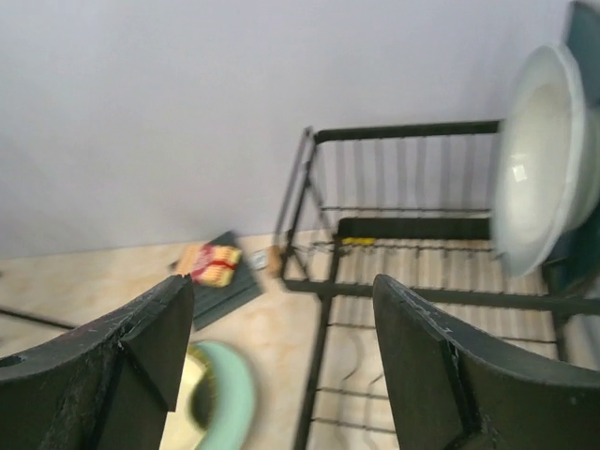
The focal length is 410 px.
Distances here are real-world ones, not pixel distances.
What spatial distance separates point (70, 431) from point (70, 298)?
815mm

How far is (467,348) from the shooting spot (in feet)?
0.268

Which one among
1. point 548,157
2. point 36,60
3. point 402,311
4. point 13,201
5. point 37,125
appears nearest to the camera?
point 402,311

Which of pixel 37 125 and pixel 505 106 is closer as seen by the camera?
pixel 505 106

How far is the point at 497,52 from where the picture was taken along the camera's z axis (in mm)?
452

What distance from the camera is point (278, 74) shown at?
493 millimetres

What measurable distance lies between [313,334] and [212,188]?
27.9 centimetres

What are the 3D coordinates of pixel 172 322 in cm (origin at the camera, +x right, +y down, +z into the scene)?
(-3.8, 2.9, 12.1)

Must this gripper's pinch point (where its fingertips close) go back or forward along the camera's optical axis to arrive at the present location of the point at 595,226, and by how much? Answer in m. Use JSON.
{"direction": "forward", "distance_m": 0.125}

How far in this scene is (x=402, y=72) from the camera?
0.479 metres

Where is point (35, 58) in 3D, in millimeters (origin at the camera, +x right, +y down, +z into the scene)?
(-334, -210, 499)

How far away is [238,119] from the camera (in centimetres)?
54.8

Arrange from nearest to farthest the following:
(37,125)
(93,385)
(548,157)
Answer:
(93,385) → (548,157) → (37,125)

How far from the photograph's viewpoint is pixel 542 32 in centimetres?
43.2

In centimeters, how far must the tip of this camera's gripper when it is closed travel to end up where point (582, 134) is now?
22.8

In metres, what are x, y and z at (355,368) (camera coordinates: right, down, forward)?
(0.075, 0.194, 0.546)

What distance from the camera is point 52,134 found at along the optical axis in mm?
594

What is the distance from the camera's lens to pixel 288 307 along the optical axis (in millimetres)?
634

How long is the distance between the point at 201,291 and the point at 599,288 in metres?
0.536

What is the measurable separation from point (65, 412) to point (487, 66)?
1.700 feet

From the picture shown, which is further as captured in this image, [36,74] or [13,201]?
[13,201]

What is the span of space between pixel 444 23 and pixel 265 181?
0.324 m

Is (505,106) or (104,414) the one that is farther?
(505,106)

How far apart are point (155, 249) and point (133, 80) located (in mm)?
366

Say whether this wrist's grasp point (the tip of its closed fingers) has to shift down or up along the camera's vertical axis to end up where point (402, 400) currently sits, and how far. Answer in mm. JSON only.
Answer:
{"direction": "down", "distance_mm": 27}

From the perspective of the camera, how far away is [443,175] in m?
0.597

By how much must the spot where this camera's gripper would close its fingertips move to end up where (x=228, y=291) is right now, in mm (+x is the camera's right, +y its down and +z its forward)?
(-110, 86, 511)
